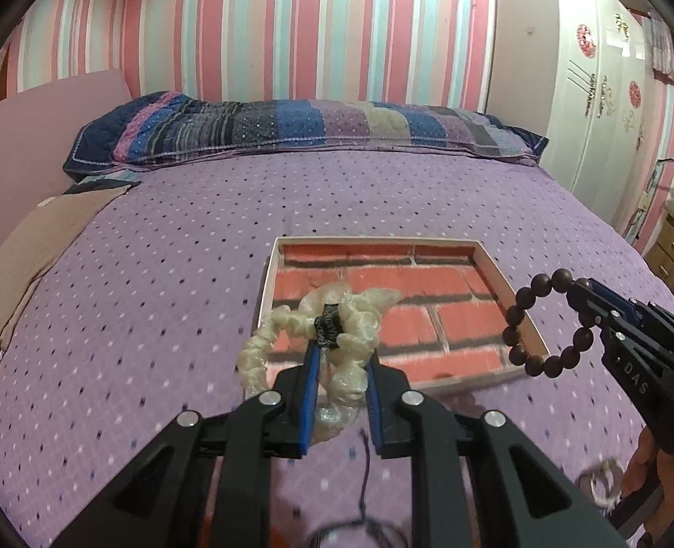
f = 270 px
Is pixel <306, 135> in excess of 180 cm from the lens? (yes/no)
no

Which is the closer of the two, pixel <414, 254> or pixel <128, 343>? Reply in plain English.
It's pixel <128, 343>.

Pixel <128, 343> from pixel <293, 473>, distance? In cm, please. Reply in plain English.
Roughly 25.9 cm in a straight line.

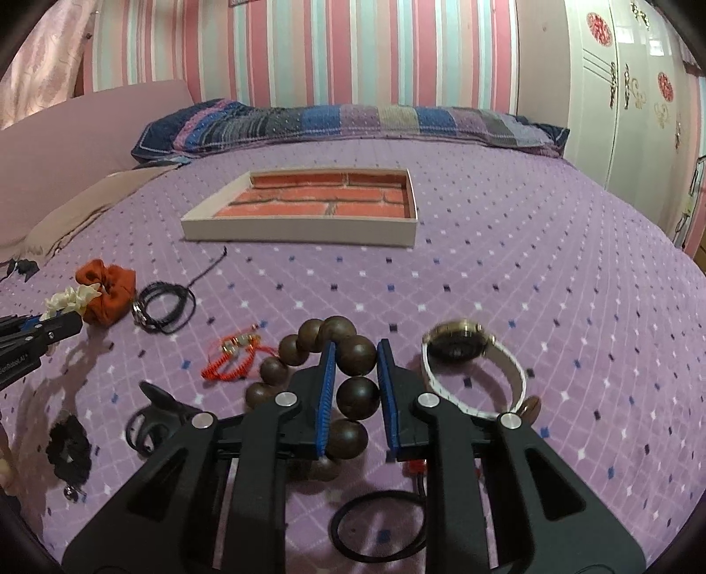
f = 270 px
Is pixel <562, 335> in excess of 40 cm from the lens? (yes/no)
no

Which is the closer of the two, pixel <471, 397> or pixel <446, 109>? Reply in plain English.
It's pixel <471, 397>.

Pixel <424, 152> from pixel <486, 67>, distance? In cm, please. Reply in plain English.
Roughly 124.1 cm in a straight line.

